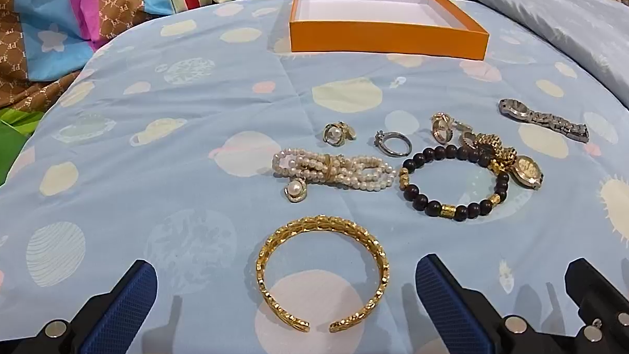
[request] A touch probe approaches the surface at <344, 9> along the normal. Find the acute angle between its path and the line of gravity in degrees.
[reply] 2 degrees
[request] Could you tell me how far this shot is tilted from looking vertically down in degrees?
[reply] 43 degrees
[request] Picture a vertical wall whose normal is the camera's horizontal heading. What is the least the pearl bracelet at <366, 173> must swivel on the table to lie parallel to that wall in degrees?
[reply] 5 degrees
